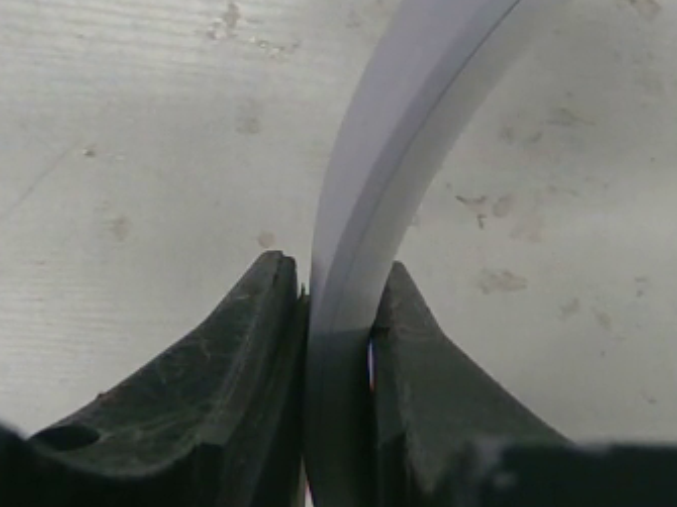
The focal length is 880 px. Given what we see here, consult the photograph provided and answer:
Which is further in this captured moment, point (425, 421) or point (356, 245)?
point (356, 245)

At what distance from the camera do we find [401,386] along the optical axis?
0.295 feet

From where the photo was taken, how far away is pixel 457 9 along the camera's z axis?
9.2 cm

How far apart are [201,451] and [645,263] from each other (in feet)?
1.136

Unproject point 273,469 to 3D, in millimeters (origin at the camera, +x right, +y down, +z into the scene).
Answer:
(-7, 24, 100)

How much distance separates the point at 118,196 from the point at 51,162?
0.028m

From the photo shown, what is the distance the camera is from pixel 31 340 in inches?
13.94

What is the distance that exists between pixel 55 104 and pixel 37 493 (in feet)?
1.038

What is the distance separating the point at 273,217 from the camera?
35.7cm

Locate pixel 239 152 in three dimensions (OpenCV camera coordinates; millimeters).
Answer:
(-39, -41, 350)

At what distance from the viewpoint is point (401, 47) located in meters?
0.102

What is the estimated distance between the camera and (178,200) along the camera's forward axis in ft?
1.149

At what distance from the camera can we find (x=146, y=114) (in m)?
0.342

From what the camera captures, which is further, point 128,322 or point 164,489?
point 128,322

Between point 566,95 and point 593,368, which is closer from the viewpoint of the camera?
point 566,95

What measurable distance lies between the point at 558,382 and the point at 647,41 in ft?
0.504

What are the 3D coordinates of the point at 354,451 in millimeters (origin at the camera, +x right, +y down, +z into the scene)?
(2, 26, 118)

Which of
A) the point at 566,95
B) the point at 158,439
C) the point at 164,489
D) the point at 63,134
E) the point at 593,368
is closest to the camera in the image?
the point at 164,489

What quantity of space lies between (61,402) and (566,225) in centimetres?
22.2

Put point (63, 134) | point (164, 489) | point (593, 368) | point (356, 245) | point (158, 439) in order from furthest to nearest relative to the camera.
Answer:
1. point (593, 368)
2. point (63, 134)
3. point (356, 245)
4. point (158, 439)
5. point (164, 489)

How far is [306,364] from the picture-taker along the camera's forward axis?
4.52 inches

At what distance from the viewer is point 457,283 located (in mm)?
373
